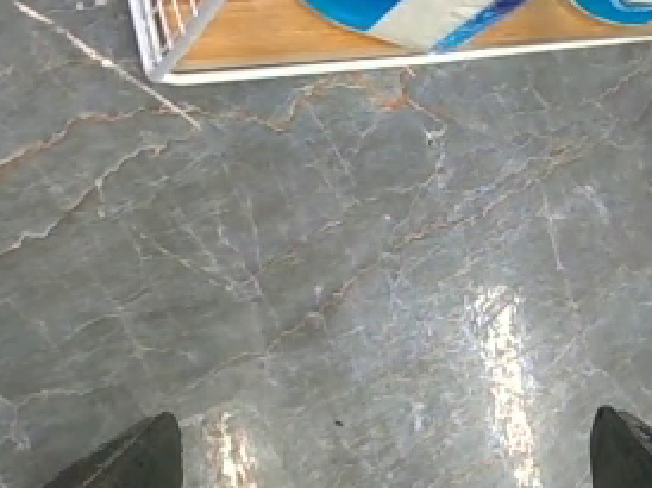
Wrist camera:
Between the spot at pixel (631,32) and the spot at pixel (270,13), the more distant from the lens is the spot at pixel (631,32).
The spot at pixel (170,279) and the spot at pixel (512,422) sit about 14.3 cm from each other.
Looking through the camera, the spot at pixel (410,301) is about 34.5 cm away.
The range from the camera to the spot at pixel (170,279) is 31.1 cm.
